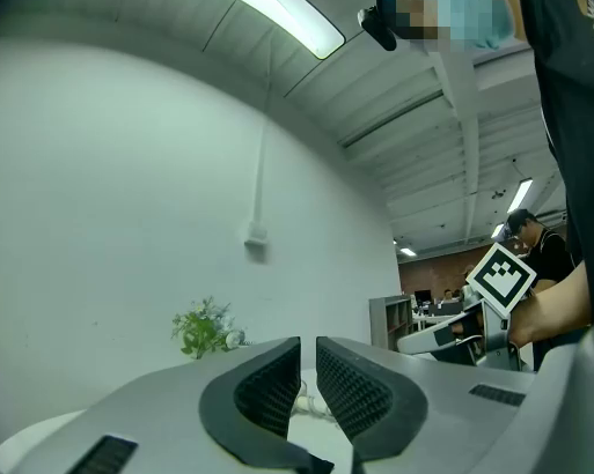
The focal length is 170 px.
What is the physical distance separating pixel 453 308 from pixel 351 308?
339.7 centimetres

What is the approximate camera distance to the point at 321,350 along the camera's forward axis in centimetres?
8.8

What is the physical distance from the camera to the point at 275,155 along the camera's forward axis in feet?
3.389

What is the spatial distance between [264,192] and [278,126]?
626 millimetres

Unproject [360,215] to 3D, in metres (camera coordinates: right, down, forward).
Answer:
(0.633, -0.223, 1.676)

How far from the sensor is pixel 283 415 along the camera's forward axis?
0.230 feet

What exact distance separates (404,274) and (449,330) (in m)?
5.730

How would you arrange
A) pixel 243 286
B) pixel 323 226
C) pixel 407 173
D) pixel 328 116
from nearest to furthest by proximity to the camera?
pixel 243 286, pixel 323 226, pixel 328 116, pixel 407 173

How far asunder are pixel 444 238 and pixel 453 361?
20.354 ft

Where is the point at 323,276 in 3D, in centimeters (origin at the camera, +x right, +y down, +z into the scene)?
(15.9, 23.9, 101.4)

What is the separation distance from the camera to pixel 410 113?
1.407 meters

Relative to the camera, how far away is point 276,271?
0.795 metres

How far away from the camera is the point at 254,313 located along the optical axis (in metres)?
0.654

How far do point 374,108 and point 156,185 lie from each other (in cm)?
188.8

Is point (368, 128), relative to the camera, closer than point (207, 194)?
No

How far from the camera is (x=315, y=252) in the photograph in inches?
40.48

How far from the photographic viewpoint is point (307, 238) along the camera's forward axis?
1.014m

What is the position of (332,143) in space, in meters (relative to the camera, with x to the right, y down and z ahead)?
(0.369, -1.005, 1.746)

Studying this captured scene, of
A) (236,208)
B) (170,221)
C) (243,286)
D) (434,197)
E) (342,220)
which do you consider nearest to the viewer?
(170,221)

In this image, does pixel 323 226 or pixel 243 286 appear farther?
pixel 323 226

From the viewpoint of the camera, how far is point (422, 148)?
188.3 cm

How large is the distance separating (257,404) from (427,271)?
595.6 cm

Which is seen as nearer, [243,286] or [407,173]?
[243,286]
